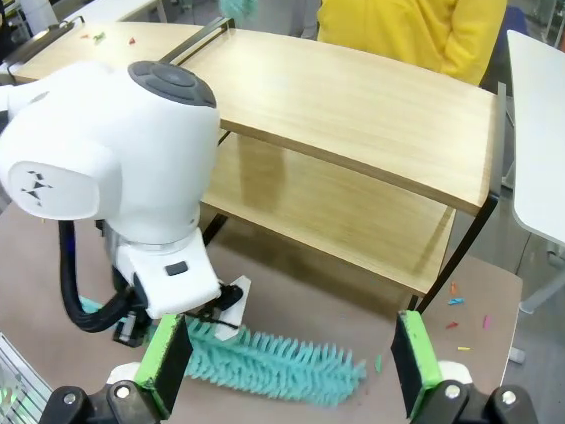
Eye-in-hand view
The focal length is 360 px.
In this image, the depth of the point at x=385, y=234 is roughly 60.5 centimetres.
Depth-wise, of the point at x=275, y=291 and the point at x=441, y=105, the nearer is the point at x=441, y=105.
The distance from the camera to the point at x=487, y=185 comes out to 37.4 centimetres.
The picture puts the point at x=182, y=419 at a depth of 55.8 centimetres.
The camera is separated from the point at x=188, y=39 by 58.3 centimetres.
The distance from the camera to the point at x=2, y=317 is 71.2 centimetres.
Straight-line distance, the point at x=385, y=234 to the point at x=441, y=105: 23.9 centimetres.
